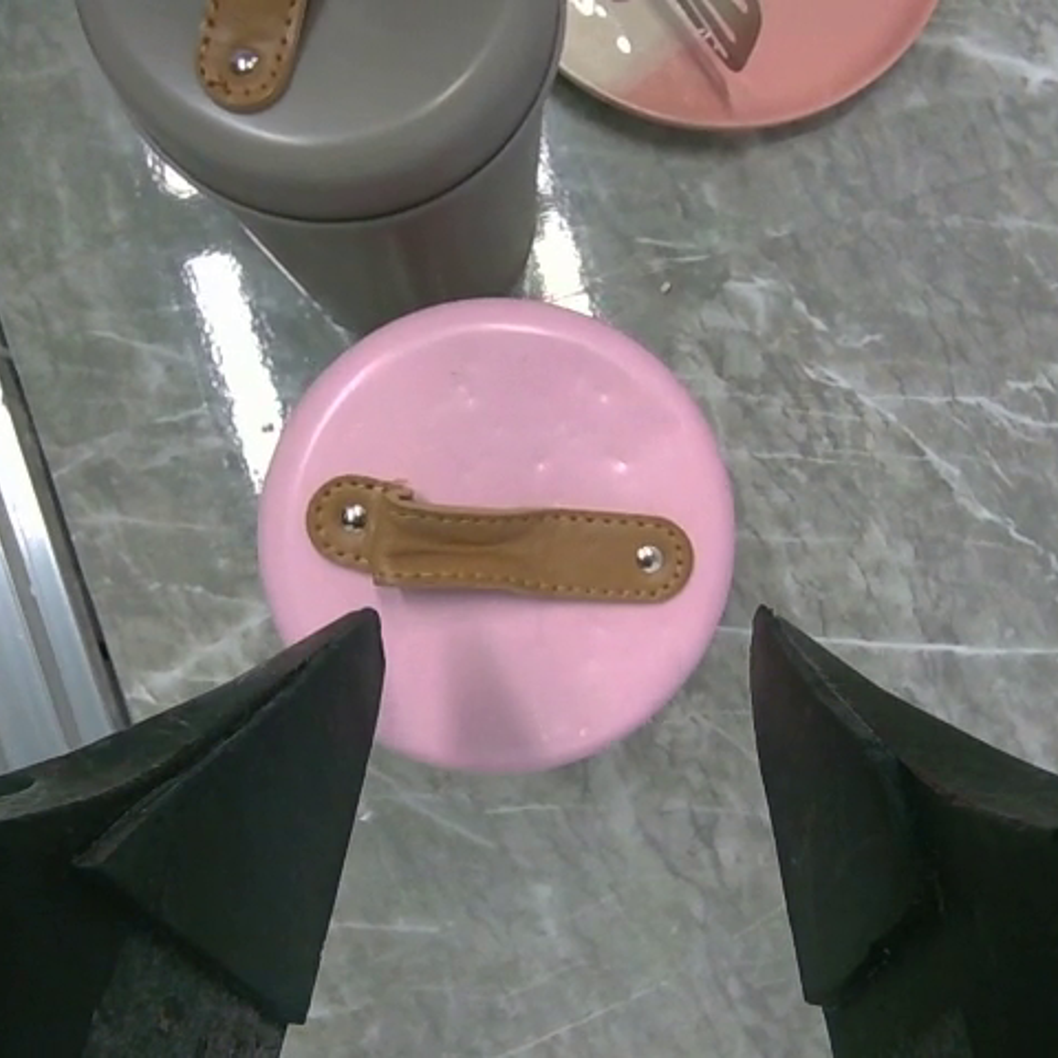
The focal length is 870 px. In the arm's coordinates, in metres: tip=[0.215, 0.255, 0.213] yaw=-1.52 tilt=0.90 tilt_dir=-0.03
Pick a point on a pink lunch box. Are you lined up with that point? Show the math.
Pink lunch box: pixel (499, 417)
Where the gripper would land if lowered vertically: (552, 613)
Offset right in the picture ≈ -0.012 m
Offset up in the picture ≈ 0.043 m
Picture right, in the arm's axes = (cos(yaw), sin(yaw)) = (cos(-1.52), sin(-1.52)) = (0.051, -0.999)
Picture up, in the arm's axes = (-sin(yaw), cos(yaw)) = (0.999, 0.051)
Move = offset right × picture right + offset up × picture up = -0.012 × (0.051, -0.999) + 0.043 × (0.999, 0.051) = (0.042, 0.014) m
Target = tip + move = (0.215, 0.255) + (0.042, 0.014) = (0.257, 0.269) m
Distance to move = √(0.042² + 0.014²) = 0.044 m
Lined up (within 0.02 m)? 0.044 ≥ 0.02, so no
